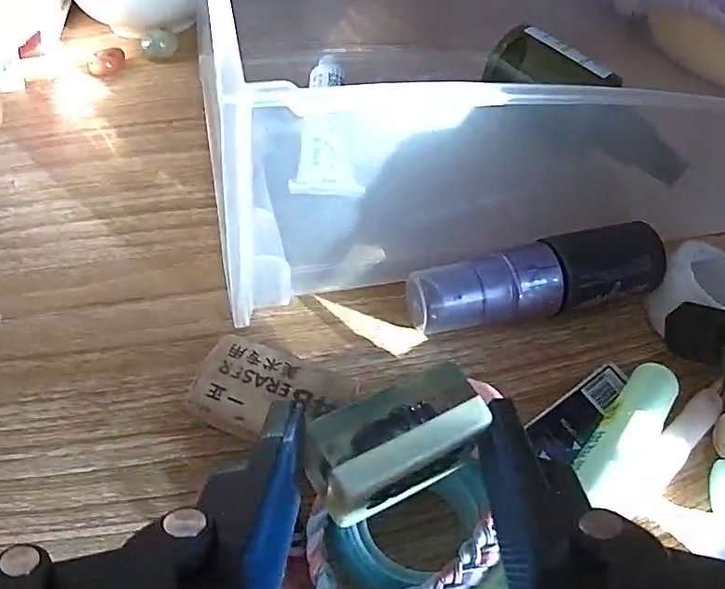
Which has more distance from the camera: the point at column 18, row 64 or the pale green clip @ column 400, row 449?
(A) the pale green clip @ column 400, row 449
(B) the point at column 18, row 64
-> (B)
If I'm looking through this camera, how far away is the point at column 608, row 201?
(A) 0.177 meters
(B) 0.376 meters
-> (A)
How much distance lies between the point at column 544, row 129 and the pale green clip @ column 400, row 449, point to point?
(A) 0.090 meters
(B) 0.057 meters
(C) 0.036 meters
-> (A)
